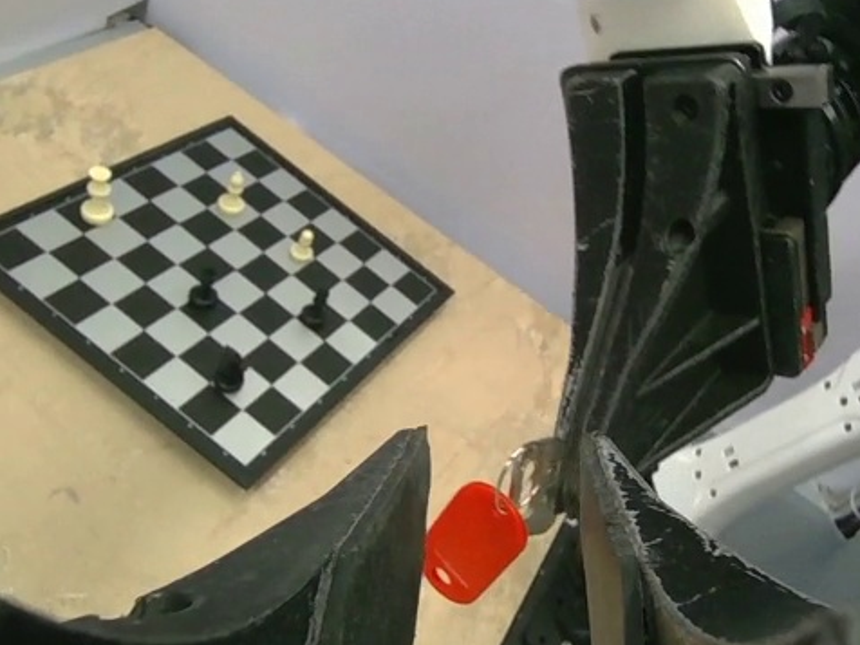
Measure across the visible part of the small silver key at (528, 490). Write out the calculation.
Physical size ≈ 2.0 cm
Opposite edges: (525, 520), (534, 441)
Apparent size = √((534 - 525)² + (520 - 441)²) = 80 px
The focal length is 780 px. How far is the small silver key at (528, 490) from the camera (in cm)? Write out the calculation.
Distance from the camera = focal length × physical size / apparent size = 780 × 2.0 / 80 = 19.5 cm
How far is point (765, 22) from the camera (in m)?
0.21
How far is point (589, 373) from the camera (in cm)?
21.5
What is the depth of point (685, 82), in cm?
20.2
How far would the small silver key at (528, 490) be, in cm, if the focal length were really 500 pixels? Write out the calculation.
Distance from the camera = focal length × physical size / apparent size = 500 × 2.0 / 80 = 12.5 cm
